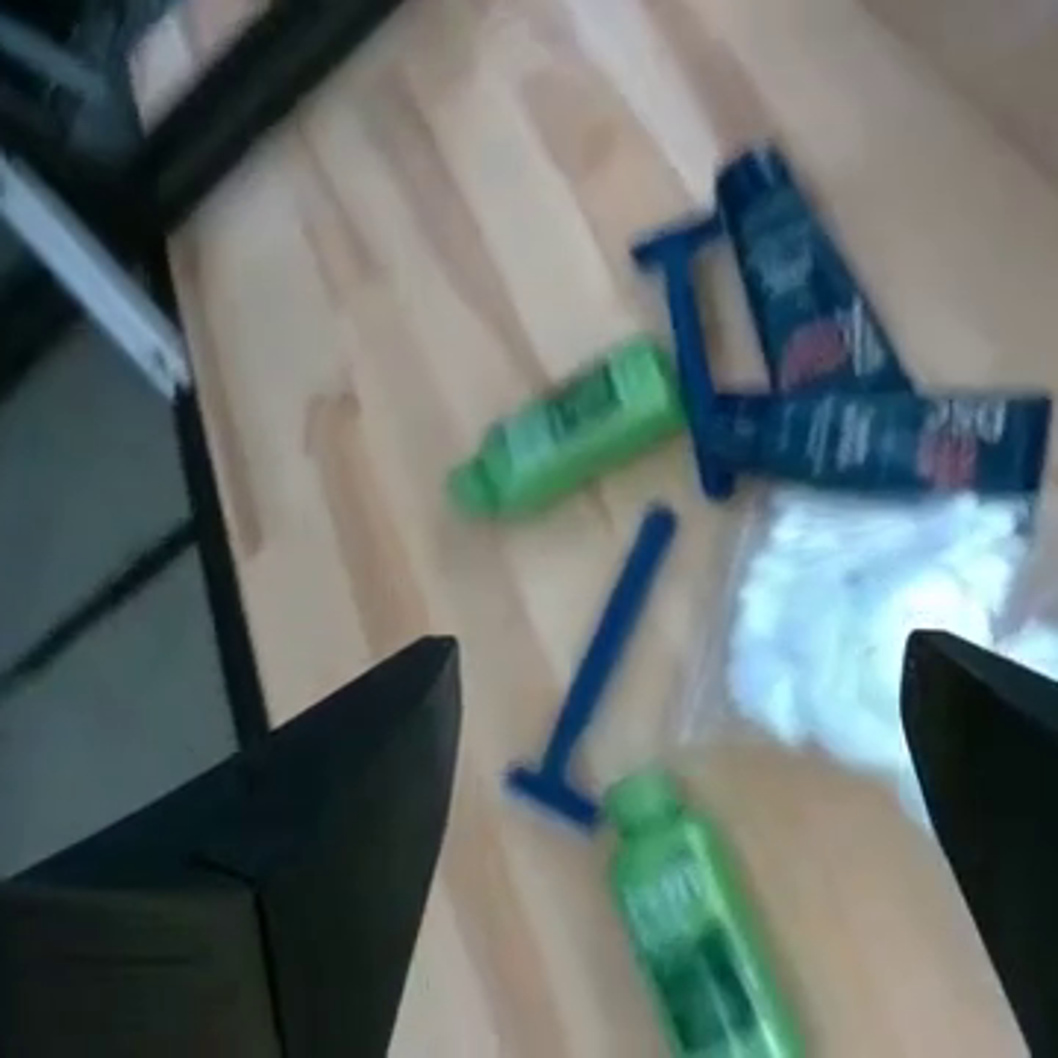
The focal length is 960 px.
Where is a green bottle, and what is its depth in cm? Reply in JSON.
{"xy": [686, 909], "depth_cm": 28.0}
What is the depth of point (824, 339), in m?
0.33
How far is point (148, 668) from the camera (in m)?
1.82
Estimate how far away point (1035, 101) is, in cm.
32.0
